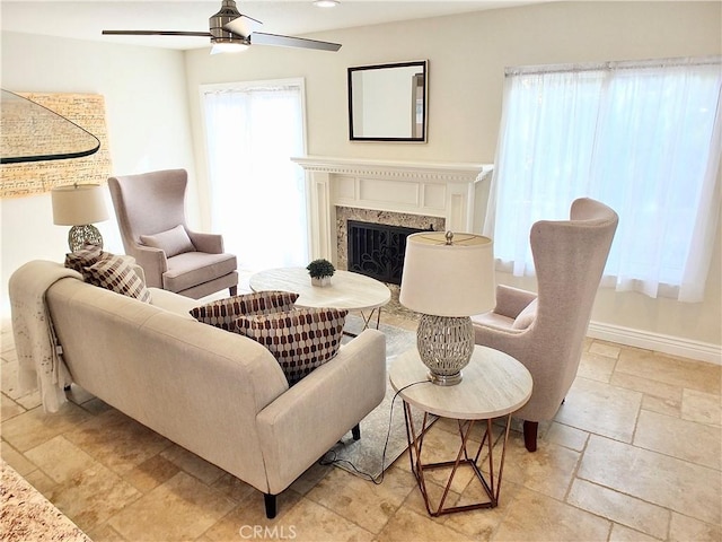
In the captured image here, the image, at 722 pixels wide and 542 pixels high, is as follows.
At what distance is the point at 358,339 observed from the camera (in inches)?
98.7

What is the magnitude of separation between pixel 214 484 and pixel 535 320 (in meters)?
1.75

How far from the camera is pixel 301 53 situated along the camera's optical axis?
4922 mm

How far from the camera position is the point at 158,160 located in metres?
5.85

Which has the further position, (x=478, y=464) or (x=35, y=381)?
(x=35, y=381)

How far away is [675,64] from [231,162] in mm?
4381

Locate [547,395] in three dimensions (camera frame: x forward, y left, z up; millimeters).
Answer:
(2518, -934, -624)

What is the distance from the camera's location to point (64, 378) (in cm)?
293

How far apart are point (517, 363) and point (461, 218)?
213 cm

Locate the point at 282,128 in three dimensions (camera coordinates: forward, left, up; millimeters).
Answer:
(5348, 833, 1517)

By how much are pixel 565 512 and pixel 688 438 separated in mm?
1023

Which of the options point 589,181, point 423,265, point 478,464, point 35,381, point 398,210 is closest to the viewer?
point 423,265

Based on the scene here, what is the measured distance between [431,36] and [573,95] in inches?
50.5

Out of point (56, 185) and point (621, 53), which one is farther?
point (56, 185)

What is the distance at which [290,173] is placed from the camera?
214 inches

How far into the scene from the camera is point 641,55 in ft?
11.0

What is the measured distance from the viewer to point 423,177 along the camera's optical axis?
4.35 meters

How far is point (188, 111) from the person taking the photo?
239 inches

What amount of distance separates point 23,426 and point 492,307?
2.70 m

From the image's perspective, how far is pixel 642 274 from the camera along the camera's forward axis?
363cm

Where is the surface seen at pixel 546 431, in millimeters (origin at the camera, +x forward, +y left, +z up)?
(2801, -1033, -895)

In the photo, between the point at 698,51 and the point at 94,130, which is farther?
the point at 94,130

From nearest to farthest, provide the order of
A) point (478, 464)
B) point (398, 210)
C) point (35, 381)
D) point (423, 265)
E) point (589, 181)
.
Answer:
1. point (423, 265)
2. point (478, 464)
3. point (35, 381)
4. point (589, 181)
5. point (398, 210)
